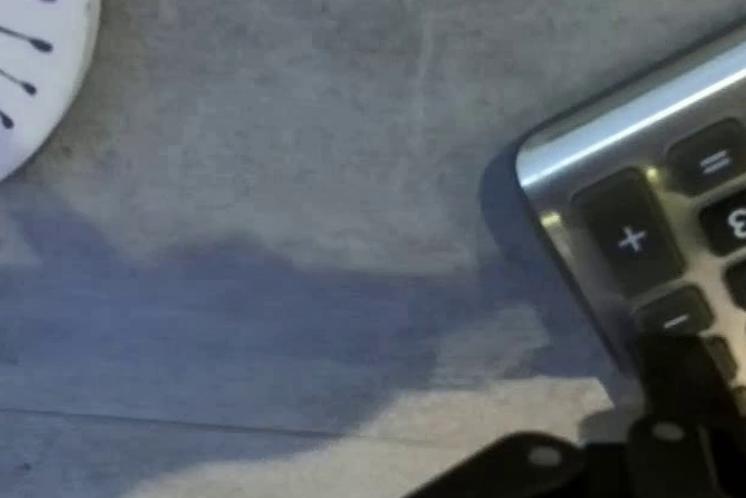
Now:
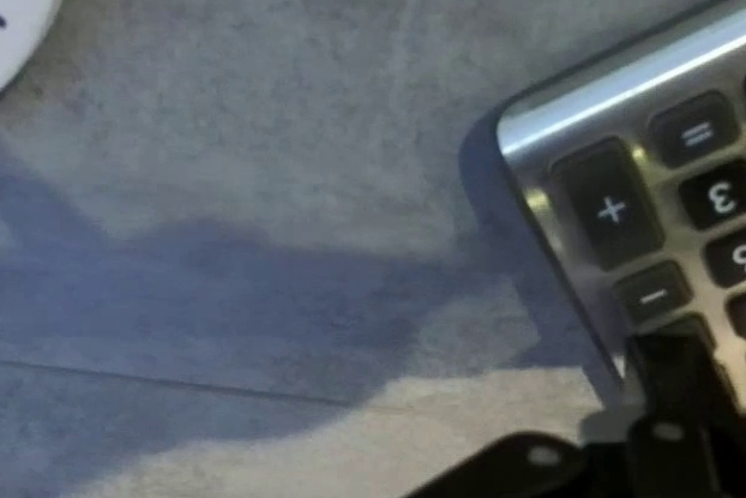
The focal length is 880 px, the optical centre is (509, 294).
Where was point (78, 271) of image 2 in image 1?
[112, 322]
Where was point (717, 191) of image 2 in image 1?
[737, 217]
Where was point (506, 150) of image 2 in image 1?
[525, 182]
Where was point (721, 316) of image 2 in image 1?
[743, 339]
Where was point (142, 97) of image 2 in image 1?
[169, 153]
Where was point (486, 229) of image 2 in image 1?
[509, 263]
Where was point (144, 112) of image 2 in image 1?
[171, 166]
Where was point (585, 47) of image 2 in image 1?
[600, 83]
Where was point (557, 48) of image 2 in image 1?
[572, 86]
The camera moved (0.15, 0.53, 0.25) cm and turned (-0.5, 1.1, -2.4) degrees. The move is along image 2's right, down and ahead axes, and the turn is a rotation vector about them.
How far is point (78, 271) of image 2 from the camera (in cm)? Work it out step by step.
Same point in image 1: (112, 322)
Lens distortion: small
Without the rotation = (112, 322) rotated by (0.5, -1.1, 2.4) degrees = (91, 297)
Disparity in y = 297 - 271 = 26 px
Pixels from centre = 297 - 294 = 3 px
Depth = (focal length * move down - pixels from centre * move ahead) / disparity = (880 * 0.53 - 3 * 0.25) / 26 = (466.4 - 0.75) / 26 = 465.65 / 26 = 17.9 cm
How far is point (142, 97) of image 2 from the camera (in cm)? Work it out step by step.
Same point in image 1: (169, 153)
Lens distortion: small
Without the rotation = (169, 153) rotated by (0.5, -1.1, 2.4) degrees = (155, 129)
Disparity in y = 129 - 97 = 32 px
Pixels from centre = 129 - 294 = -165 px
Depth = (focal length * move down - pixels from centre * move ahead) / disparity = (880 * 0.53 - (-165) * 0.25) / 32 = (466.4 - (-41.25)) / 32 = 507.65 / 32 = 15.9 cm
